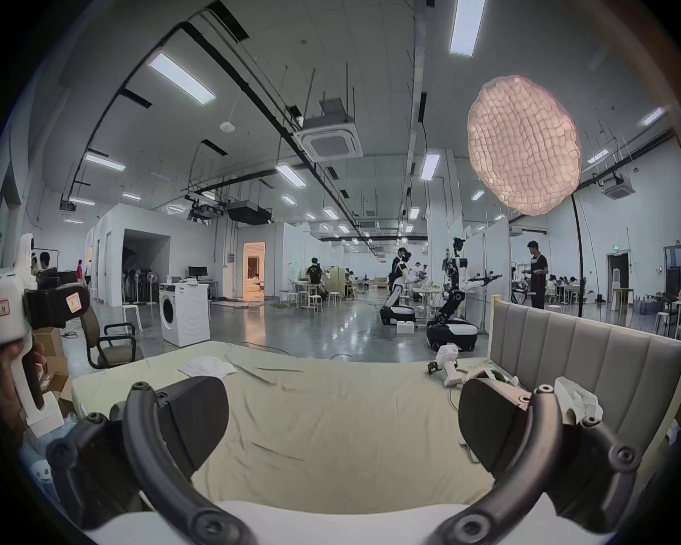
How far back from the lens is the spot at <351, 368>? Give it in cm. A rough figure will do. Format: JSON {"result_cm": 106}
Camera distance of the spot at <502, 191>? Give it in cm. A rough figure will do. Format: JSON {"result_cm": 105}
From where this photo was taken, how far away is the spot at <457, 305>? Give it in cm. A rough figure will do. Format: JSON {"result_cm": 253}
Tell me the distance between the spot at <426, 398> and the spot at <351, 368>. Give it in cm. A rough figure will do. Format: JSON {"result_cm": 46}
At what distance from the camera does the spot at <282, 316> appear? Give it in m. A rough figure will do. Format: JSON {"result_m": 5.03}
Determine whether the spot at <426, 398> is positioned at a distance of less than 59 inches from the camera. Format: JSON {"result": true}
